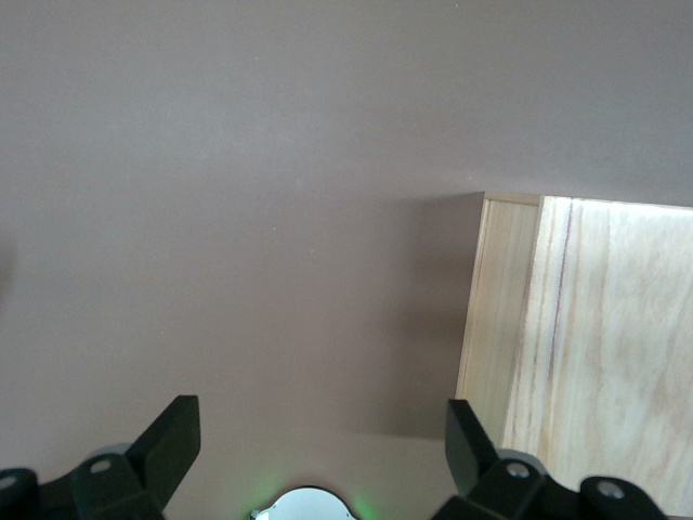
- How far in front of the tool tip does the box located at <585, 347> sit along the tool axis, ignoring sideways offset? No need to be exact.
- 27 cm
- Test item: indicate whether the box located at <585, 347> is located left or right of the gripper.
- right
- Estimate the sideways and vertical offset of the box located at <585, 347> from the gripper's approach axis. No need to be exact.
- right by 26 cm / down by 5 cm
